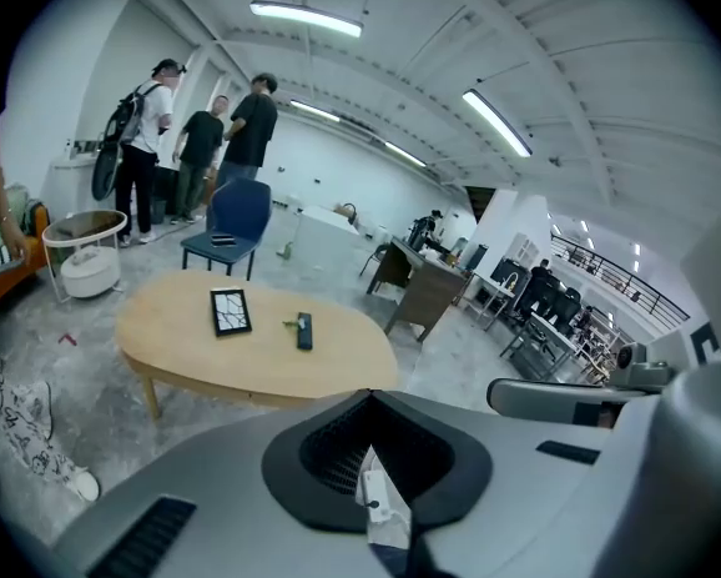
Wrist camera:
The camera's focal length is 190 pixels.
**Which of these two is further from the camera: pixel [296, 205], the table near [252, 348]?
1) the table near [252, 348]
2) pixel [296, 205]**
2)

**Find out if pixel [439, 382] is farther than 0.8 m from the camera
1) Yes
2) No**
1)

